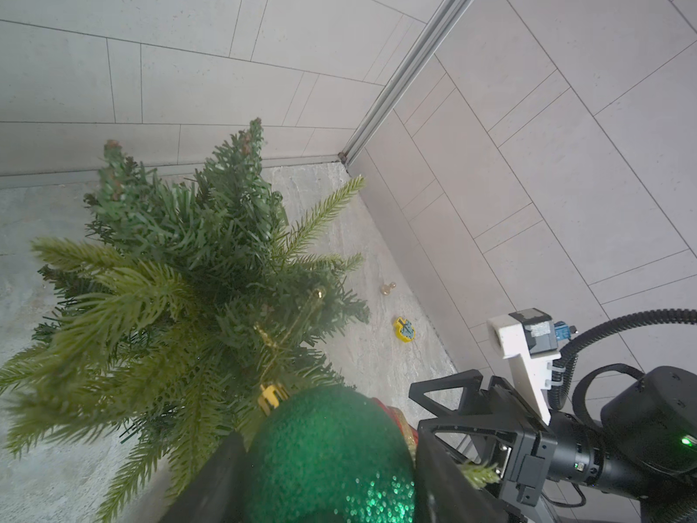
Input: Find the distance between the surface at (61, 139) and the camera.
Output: 41.7 centimeters, roughly.
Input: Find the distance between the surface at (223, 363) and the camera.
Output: 15.4 centimeters, roughly.
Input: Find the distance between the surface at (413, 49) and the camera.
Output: 65.3 centimeters, roughly.
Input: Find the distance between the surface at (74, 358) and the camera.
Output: 8.4 centimeters, roughly.
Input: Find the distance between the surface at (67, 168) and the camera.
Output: 43.9 centimeters, roughly.
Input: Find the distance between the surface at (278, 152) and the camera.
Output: 69.3 centimeters, roughly.
